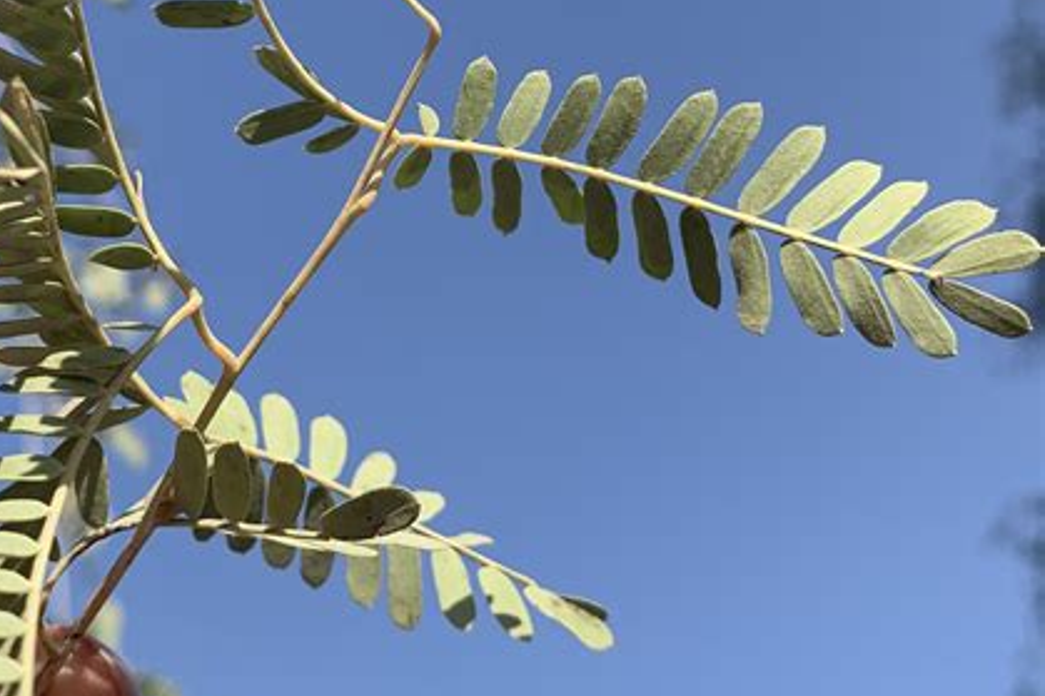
the leaf stem @ (664, 193) range from camera - 248 mm
estimated width of the leaf stem @ (664, 193) - 1 mm
the leaf stem @ (664, 193) estimated length - 52 mm
